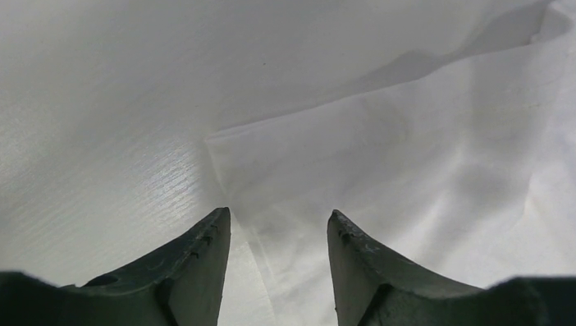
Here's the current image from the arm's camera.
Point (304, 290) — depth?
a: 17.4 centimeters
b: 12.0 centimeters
a
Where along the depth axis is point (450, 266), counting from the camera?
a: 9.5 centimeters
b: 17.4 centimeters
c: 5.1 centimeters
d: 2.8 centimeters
b
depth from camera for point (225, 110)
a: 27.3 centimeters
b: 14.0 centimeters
b
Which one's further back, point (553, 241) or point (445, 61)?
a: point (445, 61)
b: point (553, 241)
b
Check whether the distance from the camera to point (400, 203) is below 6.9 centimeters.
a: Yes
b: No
b
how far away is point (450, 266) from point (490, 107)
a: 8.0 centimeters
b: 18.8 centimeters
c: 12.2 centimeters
a
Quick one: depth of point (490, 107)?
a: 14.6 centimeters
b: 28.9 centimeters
a
